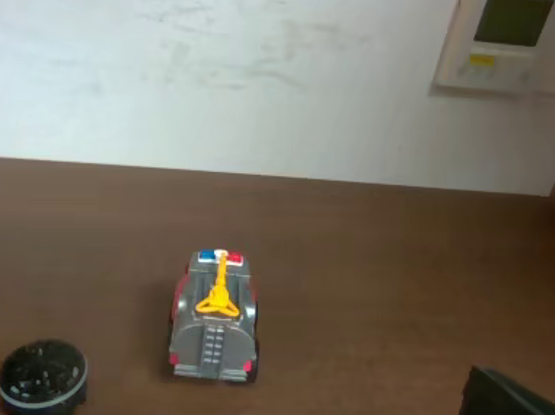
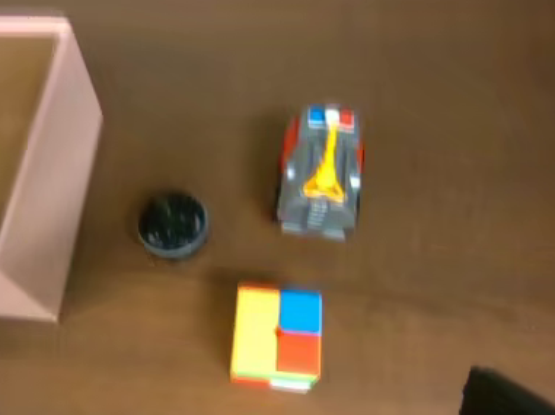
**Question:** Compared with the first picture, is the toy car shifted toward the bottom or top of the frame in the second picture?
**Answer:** top

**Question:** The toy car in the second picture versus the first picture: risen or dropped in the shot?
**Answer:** risen

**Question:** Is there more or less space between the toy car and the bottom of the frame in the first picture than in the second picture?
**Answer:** less

